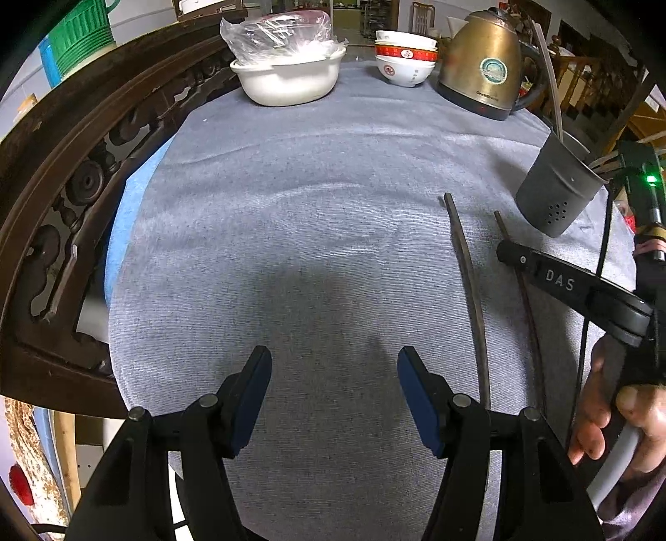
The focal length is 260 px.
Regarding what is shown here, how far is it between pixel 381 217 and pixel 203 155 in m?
0.236

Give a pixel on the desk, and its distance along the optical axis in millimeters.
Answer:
(333, 208), 210 millimeters

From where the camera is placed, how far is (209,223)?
0.684 ft

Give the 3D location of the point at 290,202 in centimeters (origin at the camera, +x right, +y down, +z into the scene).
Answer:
(-3.6, -7.3, 21.4)

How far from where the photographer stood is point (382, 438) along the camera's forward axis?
134mm

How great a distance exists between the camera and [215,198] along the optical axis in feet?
0.723

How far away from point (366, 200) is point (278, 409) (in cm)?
17.7

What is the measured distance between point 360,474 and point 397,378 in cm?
6.7

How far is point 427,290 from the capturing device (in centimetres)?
17.8

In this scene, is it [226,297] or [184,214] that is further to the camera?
[184,214]

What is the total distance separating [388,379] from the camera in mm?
151

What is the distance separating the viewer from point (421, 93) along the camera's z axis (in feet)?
1.147

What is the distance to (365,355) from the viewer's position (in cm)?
15.9

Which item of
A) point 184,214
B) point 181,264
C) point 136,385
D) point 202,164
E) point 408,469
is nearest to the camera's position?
point 408,469

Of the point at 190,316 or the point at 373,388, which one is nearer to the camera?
the point at 373,388

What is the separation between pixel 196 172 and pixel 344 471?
1.044 feet

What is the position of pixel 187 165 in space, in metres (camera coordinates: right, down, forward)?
(-0.180, -0.150, 0.254)

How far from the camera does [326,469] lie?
0.414ft
